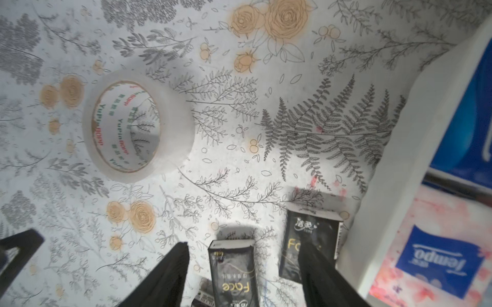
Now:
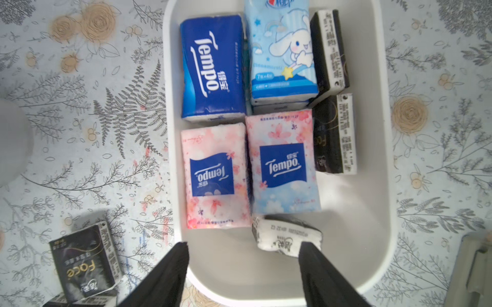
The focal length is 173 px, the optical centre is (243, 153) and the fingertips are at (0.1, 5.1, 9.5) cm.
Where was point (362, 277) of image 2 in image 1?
out of view
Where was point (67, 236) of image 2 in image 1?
[225, 249]
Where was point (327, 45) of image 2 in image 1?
out of view
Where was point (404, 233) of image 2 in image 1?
out of view
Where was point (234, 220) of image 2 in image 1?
out of view
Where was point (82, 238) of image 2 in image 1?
[241, 257]
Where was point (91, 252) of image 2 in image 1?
[247, 275]
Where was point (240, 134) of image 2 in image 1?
out of view
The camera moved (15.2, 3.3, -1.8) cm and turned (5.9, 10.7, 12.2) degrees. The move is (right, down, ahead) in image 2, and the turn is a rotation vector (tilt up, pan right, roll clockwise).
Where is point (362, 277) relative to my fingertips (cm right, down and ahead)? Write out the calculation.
In image 1: out of view, so can't triangulate
Estimated depth: about 12.6 cm
Right of the camera: about 8.7 cm
Down from the camera: about 8.5 cm
Offset = (right, down, depth) - fingertips = (8.7, 8.5, 12.6) - (0.1, 5.1, 9.5) = (8.6, 3.4, 3.1) cm
Between the fingers? no
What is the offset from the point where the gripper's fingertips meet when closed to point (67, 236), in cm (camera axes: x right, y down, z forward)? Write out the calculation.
In image 1: (225, 249)
Lens distortion: small
With the camera's turn undone = (225, 249) rotated by (-5.9, -10.7, -12.2) degrees = (214, 282)
Disparity in x = 214 - 67 = 147 px
Pixels from centre = 214 - 243 = -29 px
Depth = (focal length * move right - pixels from centre * move ahead) / disparity = (173 * 15.2 - (-29) * (-1.8)) / 147 = (2629.6 - 52.2) / 147 = 2577.4 / 147 = 17.5 cm
Right of the camera: about -18.0 cm
Down from the camera: about 8.0 cm
Offset = (right, down, depth) - fingertips = (-18.0, 8.0, 17.5) - (0.1, 5.1, 9.5) = (-18.1, 2.9, 8.0) cm
Between the fingers? no
